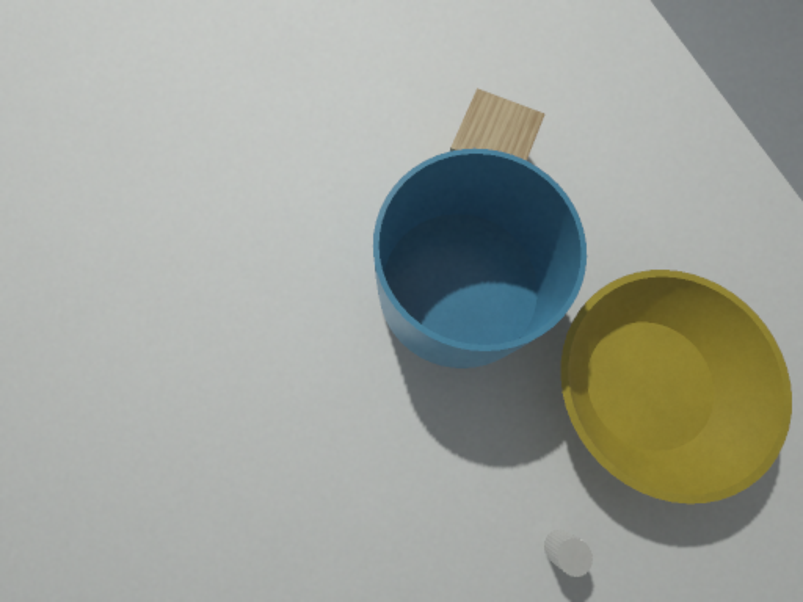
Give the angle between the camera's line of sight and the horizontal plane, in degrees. ~76°
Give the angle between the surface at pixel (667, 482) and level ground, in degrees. ~56°
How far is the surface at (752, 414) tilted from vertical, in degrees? ~37°
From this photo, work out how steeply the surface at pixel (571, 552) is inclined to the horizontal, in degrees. ~0°
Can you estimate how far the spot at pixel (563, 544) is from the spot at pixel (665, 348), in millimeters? ~117 mm
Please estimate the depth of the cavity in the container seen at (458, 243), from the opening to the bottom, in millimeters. ~66 mm
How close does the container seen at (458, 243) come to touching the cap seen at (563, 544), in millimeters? ~89 mm
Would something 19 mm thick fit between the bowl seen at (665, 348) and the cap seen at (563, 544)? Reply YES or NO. YES
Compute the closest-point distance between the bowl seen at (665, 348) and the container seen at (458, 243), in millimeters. ~11 mm
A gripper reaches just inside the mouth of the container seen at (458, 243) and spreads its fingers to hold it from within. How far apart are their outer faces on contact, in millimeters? ~88 mm
